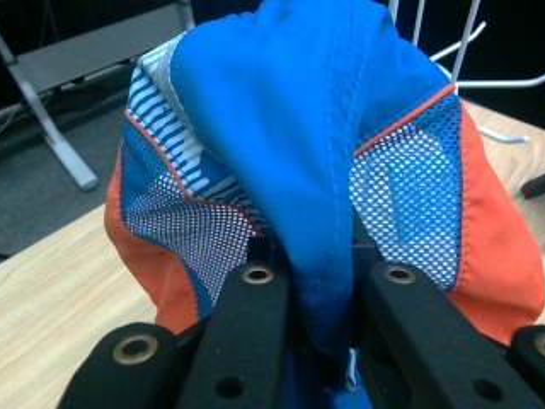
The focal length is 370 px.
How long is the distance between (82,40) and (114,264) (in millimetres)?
1355

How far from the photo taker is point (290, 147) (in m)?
0.081

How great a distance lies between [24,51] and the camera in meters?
1.564

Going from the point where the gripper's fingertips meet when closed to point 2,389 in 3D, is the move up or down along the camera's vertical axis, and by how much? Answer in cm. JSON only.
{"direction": "down", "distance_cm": 15.9}

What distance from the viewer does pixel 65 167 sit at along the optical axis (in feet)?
4.832

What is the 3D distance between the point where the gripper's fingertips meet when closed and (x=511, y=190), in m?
0.458

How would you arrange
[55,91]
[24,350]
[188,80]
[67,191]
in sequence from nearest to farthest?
[188,80]
[24,350]
[67,191]
[55,91]

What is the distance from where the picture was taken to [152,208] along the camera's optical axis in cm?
10.6

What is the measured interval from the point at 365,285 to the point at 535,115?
120.2 cm

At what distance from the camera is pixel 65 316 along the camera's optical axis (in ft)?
1.236

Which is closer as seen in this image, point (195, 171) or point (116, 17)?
point (195, 171)

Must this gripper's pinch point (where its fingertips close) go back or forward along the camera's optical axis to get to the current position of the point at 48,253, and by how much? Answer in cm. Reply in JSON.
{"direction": "forward", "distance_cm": 32.0}

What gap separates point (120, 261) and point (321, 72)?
39.3 cm

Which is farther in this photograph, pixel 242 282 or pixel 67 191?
pixel 67 191

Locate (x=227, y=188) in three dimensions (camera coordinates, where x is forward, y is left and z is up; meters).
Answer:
(0.096, 0.012, 0.004)

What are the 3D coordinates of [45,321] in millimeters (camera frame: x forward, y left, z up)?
(374, 232, -119)

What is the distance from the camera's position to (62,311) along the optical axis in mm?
381

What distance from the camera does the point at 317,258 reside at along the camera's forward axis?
7.7cm

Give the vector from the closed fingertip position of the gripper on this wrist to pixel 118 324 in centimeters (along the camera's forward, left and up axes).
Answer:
(25.5, 16.4, -11.3)

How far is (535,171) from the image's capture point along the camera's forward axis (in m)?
0.487

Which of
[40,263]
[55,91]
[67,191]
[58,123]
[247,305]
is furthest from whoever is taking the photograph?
[55,91]

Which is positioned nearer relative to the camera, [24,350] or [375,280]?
[375,280]

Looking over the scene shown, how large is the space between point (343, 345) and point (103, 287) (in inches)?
14.89

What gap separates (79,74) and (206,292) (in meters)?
1.661

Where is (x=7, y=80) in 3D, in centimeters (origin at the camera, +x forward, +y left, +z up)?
(168.6, 121.7, 56.8)

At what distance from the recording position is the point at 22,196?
1.374 meters
